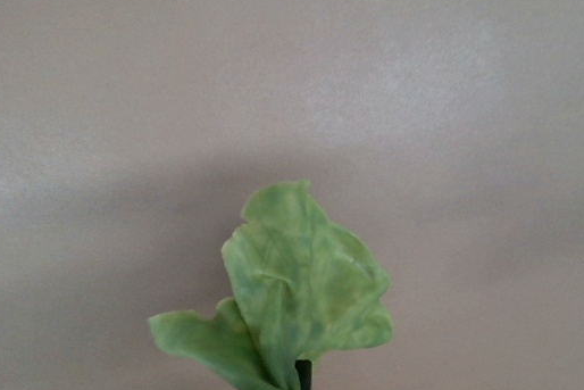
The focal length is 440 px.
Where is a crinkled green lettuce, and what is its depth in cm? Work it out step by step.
Location: (309, 284)
Opposite edges: (210, 366), (355, 237)
Size in pixels = √((355 − 210)² + (366 − 237)²) = 194 px
Physical size ≈ 6.2 cm
Distance = focal length × physical size ÷ size in pixels = 440 × 6.2 ÷ 194 = 14.1 cm
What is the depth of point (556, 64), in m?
0.306
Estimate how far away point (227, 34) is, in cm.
30.3
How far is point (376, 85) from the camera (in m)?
0.309
